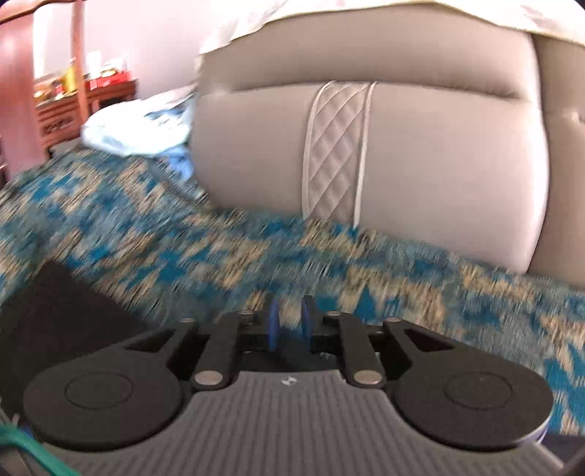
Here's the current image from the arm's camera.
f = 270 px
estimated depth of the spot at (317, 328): 0.094 m
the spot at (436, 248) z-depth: 0.327 m
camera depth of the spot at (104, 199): 0.400 m
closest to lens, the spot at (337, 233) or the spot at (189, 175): the spot at (337, 233)
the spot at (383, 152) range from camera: 0.346 m
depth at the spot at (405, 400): 0.046 m
